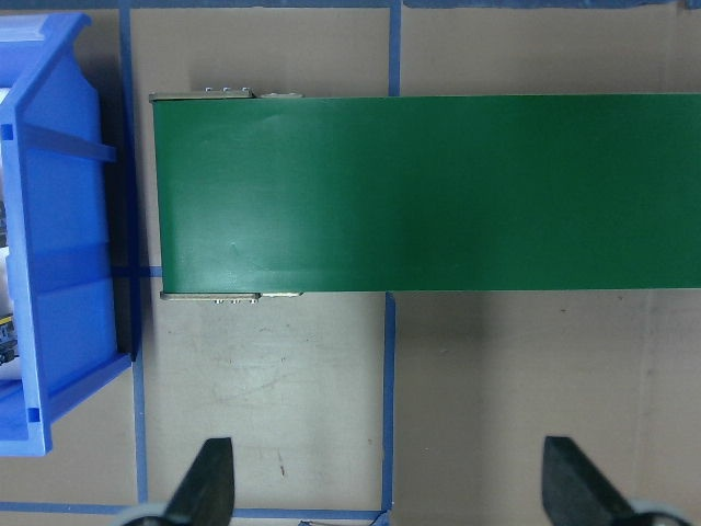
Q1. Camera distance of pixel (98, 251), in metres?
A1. 0.449 metres

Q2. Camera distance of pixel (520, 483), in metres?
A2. 0.490 metres

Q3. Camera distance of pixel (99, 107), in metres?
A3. 0.452 metres

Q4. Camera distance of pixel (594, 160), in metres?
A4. 0.391 metres

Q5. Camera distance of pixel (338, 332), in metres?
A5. 0.477 metres

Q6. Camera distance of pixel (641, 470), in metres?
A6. 0.486 metres

